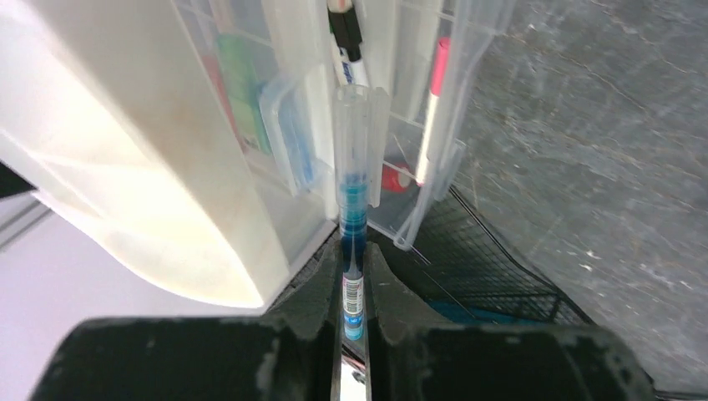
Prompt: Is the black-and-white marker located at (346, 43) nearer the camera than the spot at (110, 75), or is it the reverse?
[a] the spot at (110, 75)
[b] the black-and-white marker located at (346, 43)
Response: a

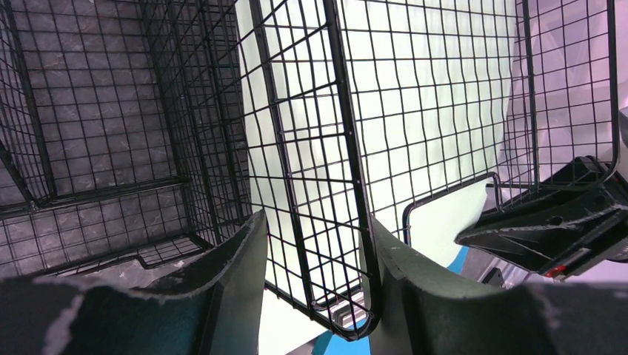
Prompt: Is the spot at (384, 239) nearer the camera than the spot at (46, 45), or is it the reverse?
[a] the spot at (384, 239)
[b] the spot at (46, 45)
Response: a

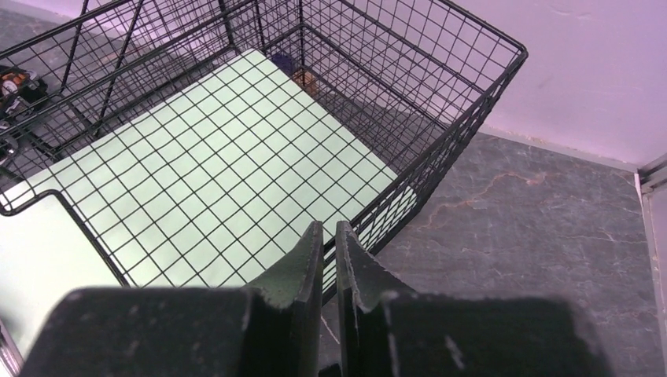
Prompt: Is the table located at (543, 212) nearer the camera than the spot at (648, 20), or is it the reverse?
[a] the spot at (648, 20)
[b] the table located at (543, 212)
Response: a

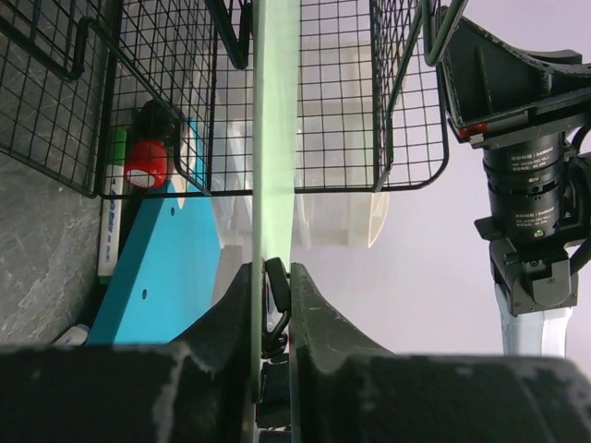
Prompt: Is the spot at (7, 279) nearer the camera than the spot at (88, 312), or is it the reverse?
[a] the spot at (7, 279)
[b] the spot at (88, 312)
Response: a

